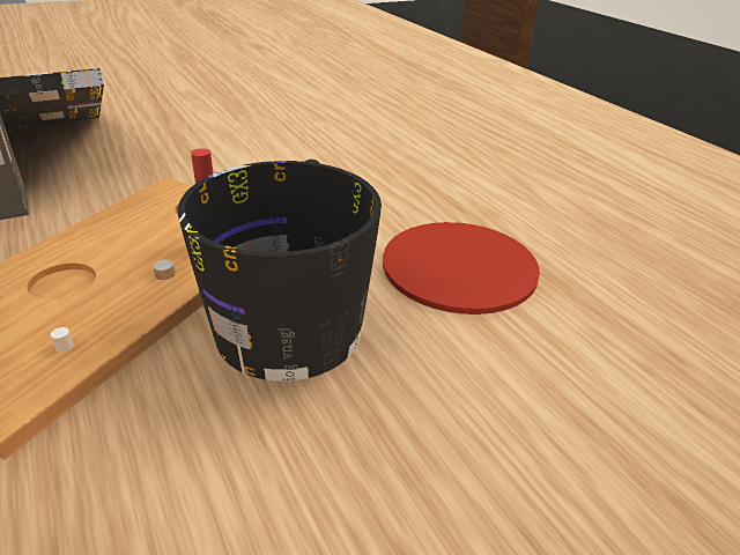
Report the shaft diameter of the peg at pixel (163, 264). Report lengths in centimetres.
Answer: ~1 cm
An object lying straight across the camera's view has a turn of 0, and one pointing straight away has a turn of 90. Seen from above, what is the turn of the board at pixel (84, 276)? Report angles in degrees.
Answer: ~62°
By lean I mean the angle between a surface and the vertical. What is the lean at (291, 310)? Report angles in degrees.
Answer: ~6°
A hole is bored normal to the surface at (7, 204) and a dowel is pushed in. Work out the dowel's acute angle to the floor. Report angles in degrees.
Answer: ~0°
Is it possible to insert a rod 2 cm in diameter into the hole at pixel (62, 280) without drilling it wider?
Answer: yes
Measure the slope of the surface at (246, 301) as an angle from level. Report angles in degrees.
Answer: ~84°
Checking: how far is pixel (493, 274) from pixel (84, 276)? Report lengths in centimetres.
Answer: ~23 cm
